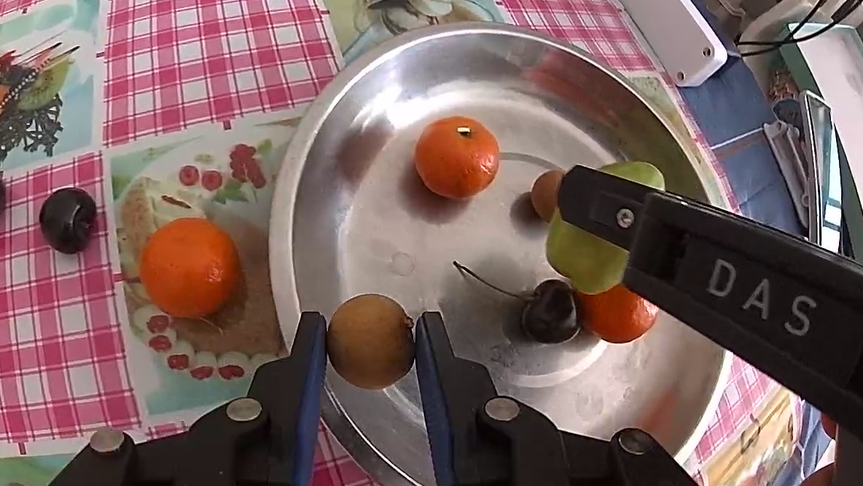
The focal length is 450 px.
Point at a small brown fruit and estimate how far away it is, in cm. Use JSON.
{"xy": [369, 330], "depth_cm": 11.3}
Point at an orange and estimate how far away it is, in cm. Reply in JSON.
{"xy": [192, 271], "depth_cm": 14.4}
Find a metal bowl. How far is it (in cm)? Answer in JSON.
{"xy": [358, 225], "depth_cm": 18.9}
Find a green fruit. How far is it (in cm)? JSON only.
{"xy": [584, 257], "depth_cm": 14.6}
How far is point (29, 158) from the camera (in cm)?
17.4
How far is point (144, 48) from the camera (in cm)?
20.8
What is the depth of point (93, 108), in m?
0.191
